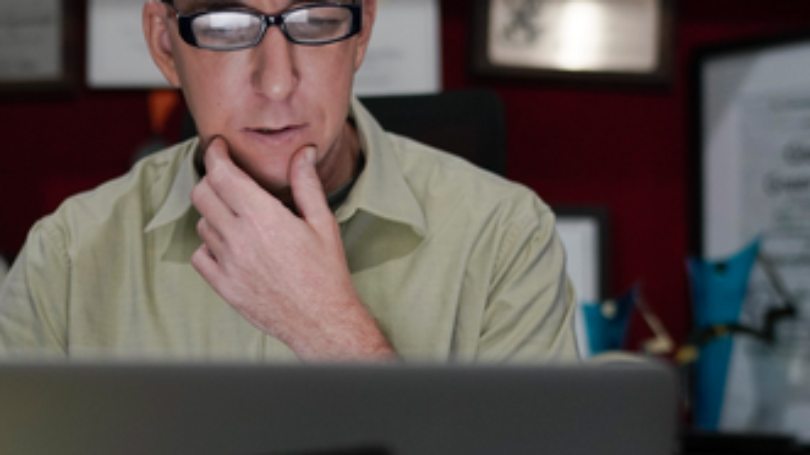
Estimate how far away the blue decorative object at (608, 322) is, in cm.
210.2
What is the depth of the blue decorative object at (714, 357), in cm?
212.3
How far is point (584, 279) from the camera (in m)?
2.301
